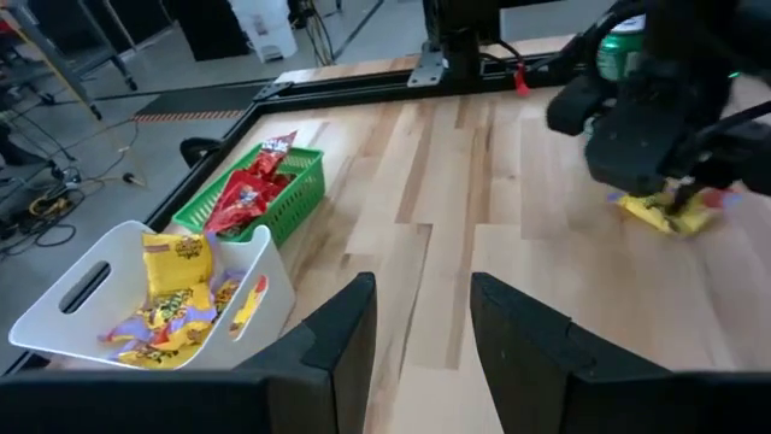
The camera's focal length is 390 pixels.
From the camera's view, which way would the yellow packet near column 177, row 254 have to be slid to move it toward the gripper, right or left?
a) right b) left
Answer: a) right
Between the yellow packet near column 177, row 254 and the image centre, which has the smaller pixel x-coordinate, the object or the centre?
a) the centre b) the object
Answer: b) the object
To move the white bin near column 49, row 330 toward the middle of the image, do I slide it right or left?
a) left b) right
Answer: b) right
